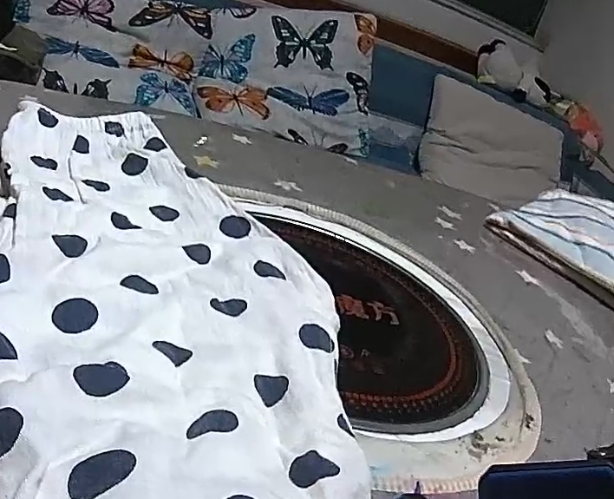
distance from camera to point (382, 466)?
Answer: approximately 28 centimeters
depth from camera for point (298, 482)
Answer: approximately 22 centimeters
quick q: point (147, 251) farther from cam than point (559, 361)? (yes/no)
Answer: no
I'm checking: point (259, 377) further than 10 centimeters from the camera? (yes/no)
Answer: yes
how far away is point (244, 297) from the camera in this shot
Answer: approximately 34 centimeters
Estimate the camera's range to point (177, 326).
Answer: approximately 30 centimeters
